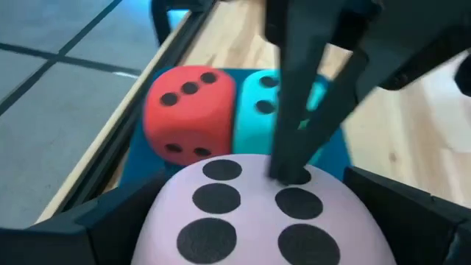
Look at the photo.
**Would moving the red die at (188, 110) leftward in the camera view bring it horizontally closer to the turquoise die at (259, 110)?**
No.

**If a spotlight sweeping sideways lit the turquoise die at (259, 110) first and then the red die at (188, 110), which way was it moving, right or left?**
Left.

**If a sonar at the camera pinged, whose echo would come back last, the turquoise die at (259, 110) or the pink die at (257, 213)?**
The turquoise die.

